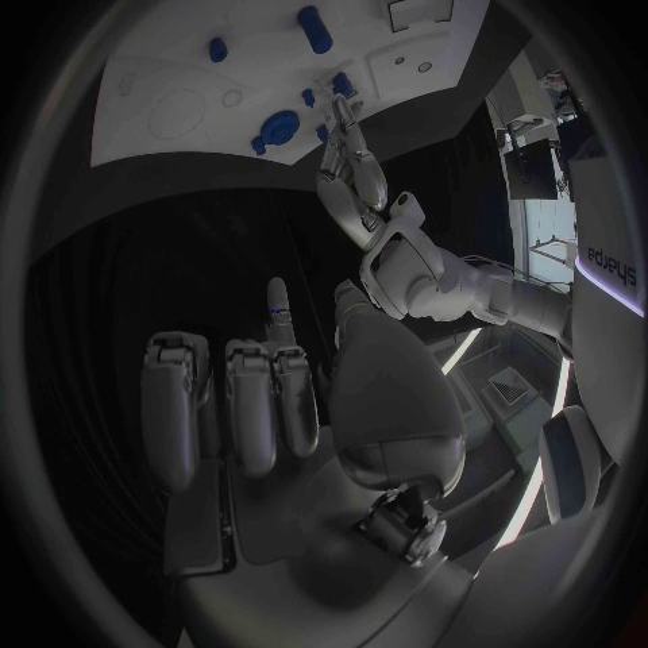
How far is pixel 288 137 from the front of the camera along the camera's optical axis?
225mm

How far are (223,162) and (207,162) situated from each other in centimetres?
3.3

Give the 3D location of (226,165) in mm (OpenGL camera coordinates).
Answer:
(-166, 223, -246)

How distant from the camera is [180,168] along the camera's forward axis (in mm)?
181

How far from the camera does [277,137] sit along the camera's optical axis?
216 mm

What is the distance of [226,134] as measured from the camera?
175 millimetres

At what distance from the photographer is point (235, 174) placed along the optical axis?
0.293 meters

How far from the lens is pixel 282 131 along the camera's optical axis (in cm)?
21.1

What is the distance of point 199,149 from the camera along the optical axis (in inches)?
6.66

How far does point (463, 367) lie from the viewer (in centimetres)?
213.1

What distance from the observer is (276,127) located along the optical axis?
0.200 meters

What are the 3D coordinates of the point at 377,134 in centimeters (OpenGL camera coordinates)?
(14.5, 38.6, -35.1)

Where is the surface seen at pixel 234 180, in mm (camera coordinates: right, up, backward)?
(-182, 243, -311)
